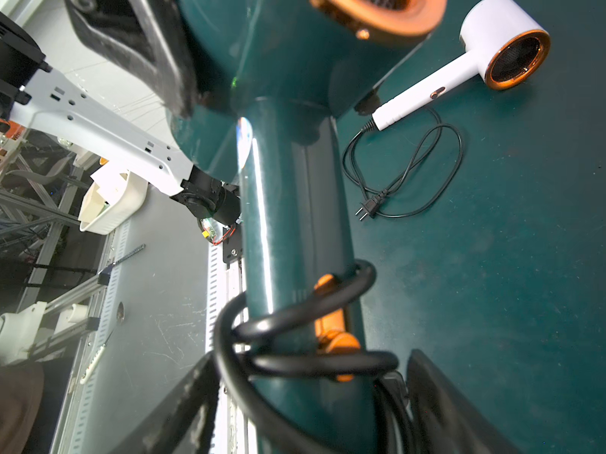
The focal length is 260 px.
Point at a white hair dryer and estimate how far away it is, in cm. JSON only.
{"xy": [505, 41], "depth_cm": 33.9}
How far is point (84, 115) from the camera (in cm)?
31.1
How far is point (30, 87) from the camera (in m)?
0.275
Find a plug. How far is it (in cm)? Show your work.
Position in the image: (372, 205)
Edge pixels: (361, 220), (378, 194)
Apparent span = √((378 − 361)² + (220 − 194)²) = 31 px
Physical span ≈ 4.7 cm
Distance = focal length × physical span ÷ apparent span = 260 × 4.7 ÷ 31 = 39.4 cm
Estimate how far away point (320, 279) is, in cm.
7.6
